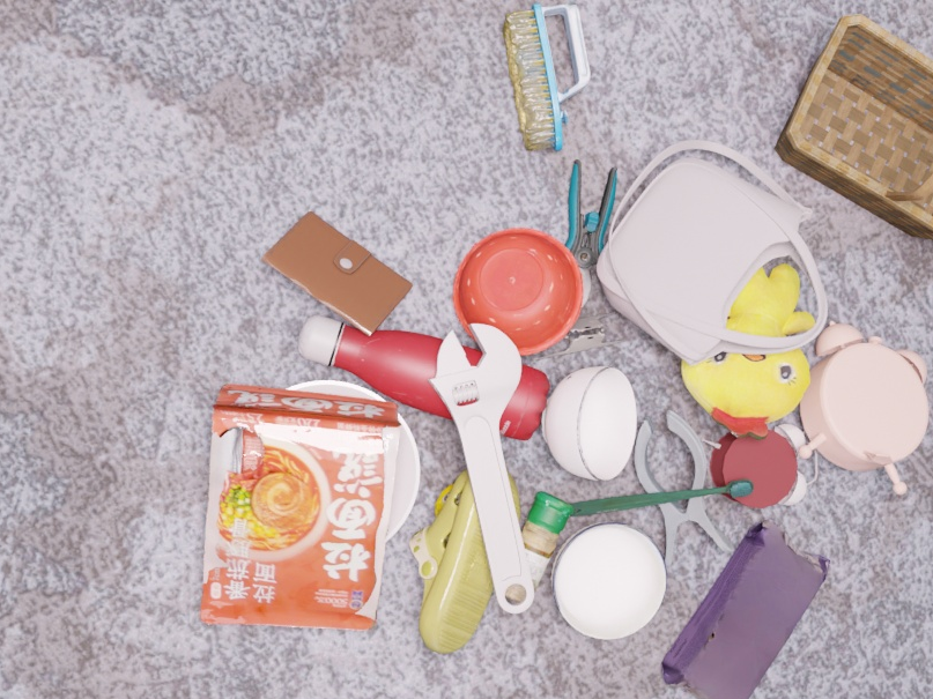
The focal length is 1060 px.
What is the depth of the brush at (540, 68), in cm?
104.0
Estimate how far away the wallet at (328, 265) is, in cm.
99.5
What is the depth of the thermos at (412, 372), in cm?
101.9
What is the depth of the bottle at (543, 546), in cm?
107.1
